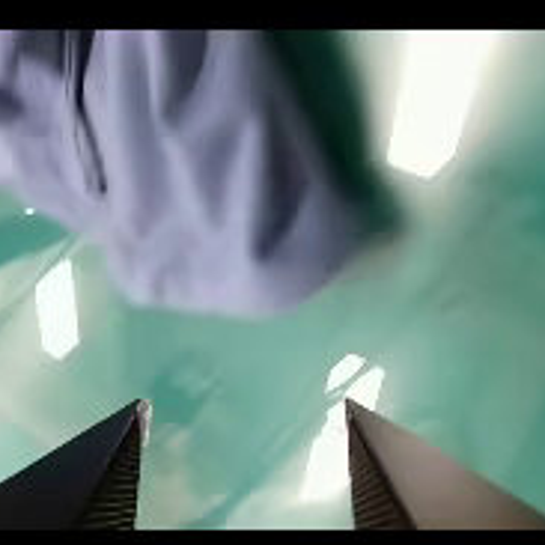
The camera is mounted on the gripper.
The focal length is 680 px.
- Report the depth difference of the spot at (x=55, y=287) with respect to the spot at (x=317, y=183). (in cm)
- 10.7 centimetres.
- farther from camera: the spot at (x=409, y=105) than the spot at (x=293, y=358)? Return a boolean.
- False
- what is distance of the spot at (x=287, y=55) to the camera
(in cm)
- 18.9 centimetres.
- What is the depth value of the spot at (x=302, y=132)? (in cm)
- 19.3 centimetres.
